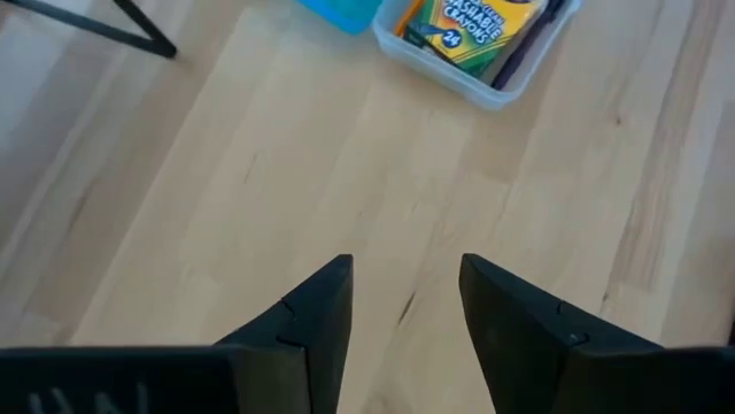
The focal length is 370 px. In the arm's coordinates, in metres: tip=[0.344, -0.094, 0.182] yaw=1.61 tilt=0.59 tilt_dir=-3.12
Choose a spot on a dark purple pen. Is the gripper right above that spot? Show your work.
Dark purple pen: pixel (547, 17)
Where the gripper would land: (383, 292)
Error right in the picture ~ 0.138 m
Error up in the picture ~ 0.219 m
Picture right, in the arm's axes = (cos(yaw), sin(yaw)) = (cos(1.61), sin(1.61)) = (-0.039, 0.999)
Picture up, in the arm's axes = (-sin(yaw), cos(yaw)) = (-0.999, -0.039)
Move = error right * picture right + error up * picture up = 0.138 * (-0.039, 0.999) + 0.219 * (-0.999, -0.039) = (-0.224, 0.129) m
Goal = tip + move = (0.344, -0.094) + (-0.224, 0.129) = (0.120, 0.035) m
Length of the move = sqrt((-0.224)**2 + 0.129**2) = 0.258 m
Lined up (within 0.02 m)? 0.258 >= 0.02, so no
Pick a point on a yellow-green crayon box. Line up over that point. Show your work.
Yellow-green crayon box: pixel (465, 29)
Where the gripper would land: (383, 292)
Error right in the picture ~ 0.066 m
Error up in the picture ~ 0.200 m
Picture right, in the arm's axes = (cos(yaw), sin(yaw)) = (cos(1.61), sin(1.61)) = (-0.039, 0.999)
Picture up, in the arm's axes = (-sin(yaw), cos(yaw)) = (-0.999, -0.039)
Move = error right * picture right + error up * picture up = 0.066 * (-0.039, 0.999) + 0.200 * (-0.999, -0.039) = (-0.202, 0.058) m
Goal = tip + move = (0.344, -0.094) + (-0.202, 0.058) = (0.142, -0.036) m
Length of the move = sqrt((-0.202)**2 + 0.058**2) = 0.210 m
Already lined up (within 0.02 m)? 0.210 >= 0.02, so no
